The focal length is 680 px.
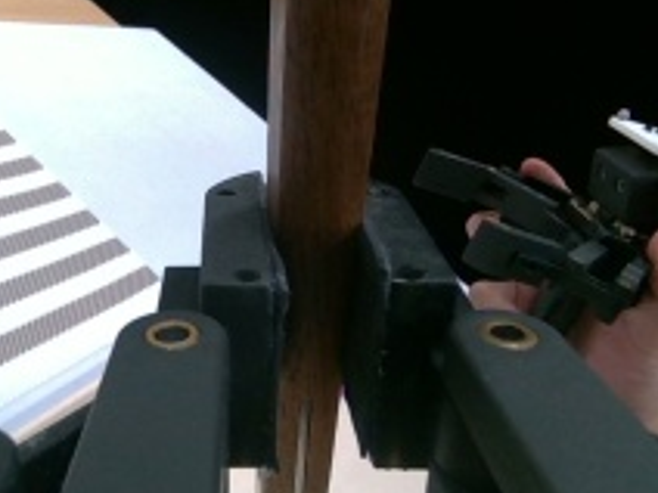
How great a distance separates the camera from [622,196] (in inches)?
14.59

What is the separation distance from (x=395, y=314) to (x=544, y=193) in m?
0.356

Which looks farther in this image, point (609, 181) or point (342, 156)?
point (609, 181)

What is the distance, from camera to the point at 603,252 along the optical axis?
0.356 m

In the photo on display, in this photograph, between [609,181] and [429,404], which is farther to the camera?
[609,181]

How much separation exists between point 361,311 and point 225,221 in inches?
0.89

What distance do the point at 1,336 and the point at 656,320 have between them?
0.313 metres

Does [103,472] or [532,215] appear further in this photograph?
[532,215]

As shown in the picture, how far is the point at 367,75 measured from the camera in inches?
3.18

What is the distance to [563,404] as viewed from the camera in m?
0.065

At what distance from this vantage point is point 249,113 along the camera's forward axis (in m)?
0.597

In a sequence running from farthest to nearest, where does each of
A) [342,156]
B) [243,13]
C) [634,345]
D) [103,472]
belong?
[243,13]
[634,345]
[342,156]
[103,472]

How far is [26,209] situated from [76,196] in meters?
0.037

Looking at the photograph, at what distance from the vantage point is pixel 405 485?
0.334m

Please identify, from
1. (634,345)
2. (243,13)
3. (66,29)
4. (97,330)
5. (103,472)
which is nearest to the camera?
(103,472)

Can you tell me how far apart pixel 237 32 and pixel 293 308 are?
130.8 centimetres

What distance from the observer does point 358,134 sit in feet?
0.276

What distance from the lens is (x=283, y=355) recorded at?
9.5cm

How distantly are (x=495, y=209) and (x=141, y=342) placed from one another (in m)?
0.370

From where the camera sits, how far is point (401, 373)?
0.274 feet

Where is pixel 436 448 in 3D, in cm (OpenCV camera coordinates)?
(1.3, 2.4, 8.5)

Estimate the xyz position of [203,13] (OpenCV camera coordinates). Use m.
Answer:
(-0.255, -0.473, 1.331)

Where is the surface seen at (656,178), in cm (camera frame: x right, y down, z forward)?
(16.0, -3.4, 35.8)
